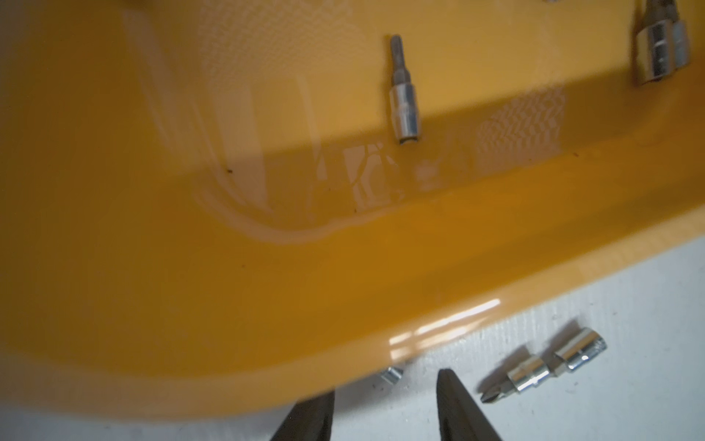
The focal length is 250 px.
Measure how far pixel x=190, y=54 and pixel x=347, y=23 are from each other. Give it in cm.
It comes to 5.5 centimeters.
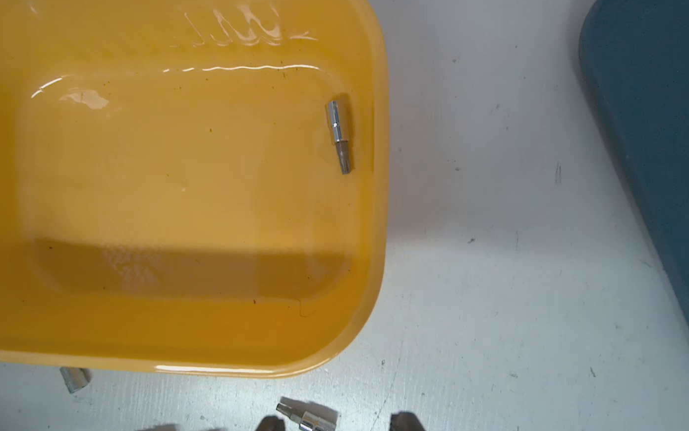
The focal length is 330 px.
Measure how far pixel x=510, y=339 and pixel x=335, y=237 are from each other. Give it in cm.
It comes to 11.4 centimeters.
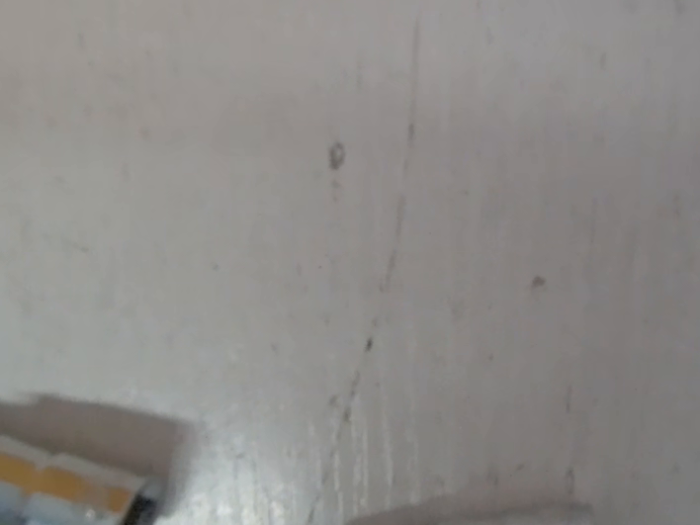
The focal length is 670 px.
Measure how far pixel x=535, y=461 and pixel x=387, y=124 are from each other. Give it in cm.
It comes to 4.5 centimeters.
